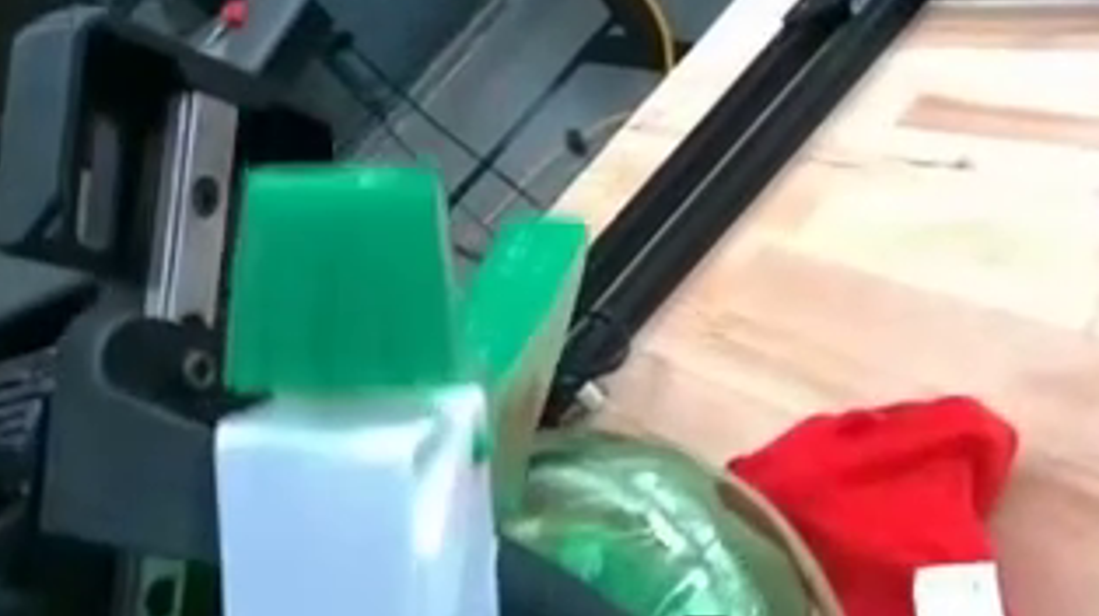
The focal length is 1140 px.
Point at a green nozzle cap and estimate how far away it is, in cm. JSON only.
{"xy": [341, 288], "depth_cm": 7.2}
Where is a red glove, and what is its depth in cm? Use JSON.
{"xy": [876, 477], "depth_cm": 41.1}
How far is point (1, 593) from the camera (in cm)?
16.2
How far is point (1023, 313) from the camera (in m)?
0.486
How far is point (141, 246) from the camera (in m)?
0.171
